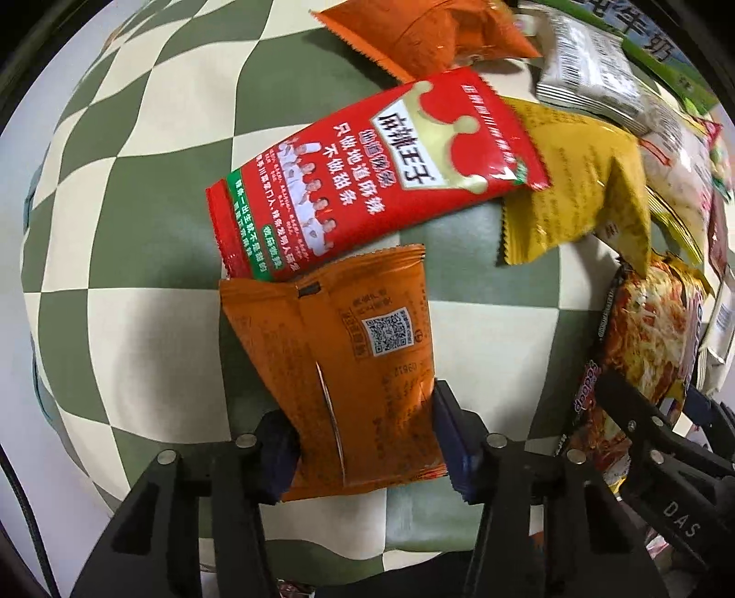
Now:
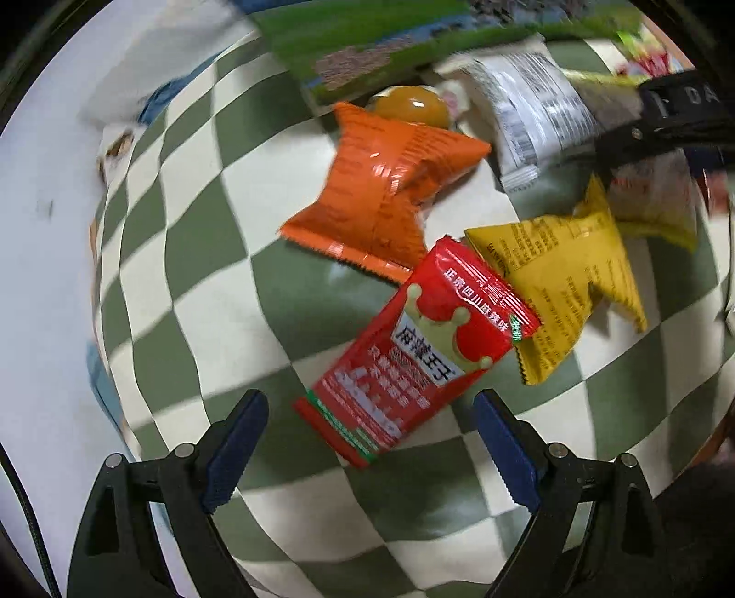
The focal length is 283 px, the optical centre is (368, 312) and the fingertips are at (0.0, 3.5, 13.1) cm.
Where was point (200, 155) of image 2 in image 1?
out of view
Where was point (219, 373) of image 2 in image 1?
[152, 136]
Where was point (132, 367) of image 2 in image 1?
[70, 131]
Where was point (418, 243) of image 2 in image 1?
[446, 57]
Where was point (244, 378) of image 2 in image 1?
[174, 146]
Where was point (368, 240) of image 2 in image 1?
[395, 38]
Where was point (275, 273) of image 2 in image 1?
[275, 49]
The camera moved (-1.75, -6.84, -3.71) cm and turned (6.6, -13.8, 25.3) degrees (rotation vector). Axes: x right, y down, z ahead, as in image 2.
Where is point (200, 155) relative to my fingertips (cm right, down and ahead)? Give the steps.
Match in image 1: out of view, so can't triangulate
Estimated depth ≈ 16.7 cm
Right of the camera ≈ -13.1 cm
Down from the camera ≈ -12.2 cm
From the fingertips = (right, down, depth) - fingertips = (-13.1, -12.2, 16.7) - (0.0, 3.5, 13.1) = (-13.1, -15.7, 3.6) cm
If I closed now, would that point be between the fingertips? no
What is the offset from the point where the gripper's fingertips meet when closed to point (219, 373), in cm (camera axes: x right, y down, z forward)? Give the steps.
Match in image 1: (152, 136)
Lens distortion: too large to triangulate
Estimated depth ≈ 16.3 cm
Right of the camera ≈ -9.7 cm
Down from the camera ≈ 4.0 cm
From the fingertips = (right, down, depth) - fingertips = (-9.7, 4.0, 16.3) - (0.0, 3.5, 13.1) = (-9.7, 0.5, 3.2) cm
If I closed now, would that point be between the fingertips? no
